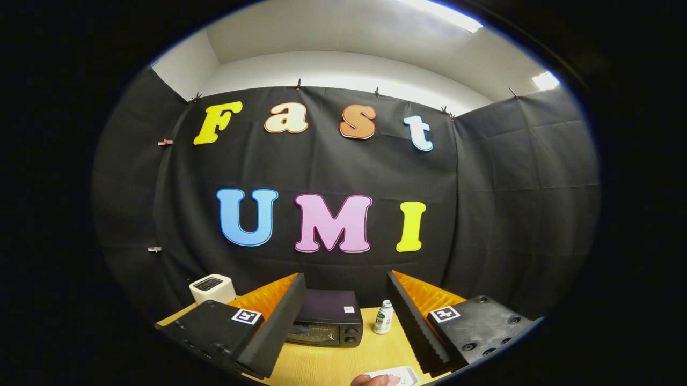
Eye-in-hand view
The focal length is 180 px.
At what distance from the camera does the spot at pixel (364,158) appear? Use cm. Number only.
88.8
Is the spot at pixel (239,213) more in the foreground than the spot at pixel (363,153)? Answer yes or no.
yes
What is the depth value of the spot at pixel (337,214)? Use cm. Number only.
83.5
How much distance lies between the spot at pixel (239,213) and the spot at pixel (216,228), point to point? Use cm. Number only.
17.9
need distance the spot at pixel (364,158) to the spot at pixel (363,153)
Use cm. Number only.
3.5
